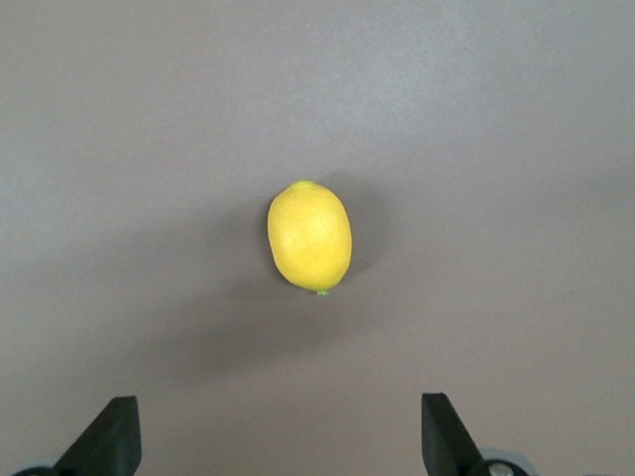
Operator: Say whether the spot at (469,448) sits closer to the lens than the spot at (510,16) does.
Robot: Yep
Operator: Say whether the spot at (316,258) sits closer to the lens than the spot at (609,298) does.
Robot: Yep
Operator: The spot at (166,220) is how far from the camera? Report lengths in cm. Leave out the unit.
Robot: 40.8
Operator: Can you tell how far the spot at (577,146) is from the camera? Report lengths in cm. Leave out the unit.
Robot: 39.4
Operator: Camera-to-spot at (556,124) range? Report lengths in cm. Leave out the unit.
Robot: 39.0
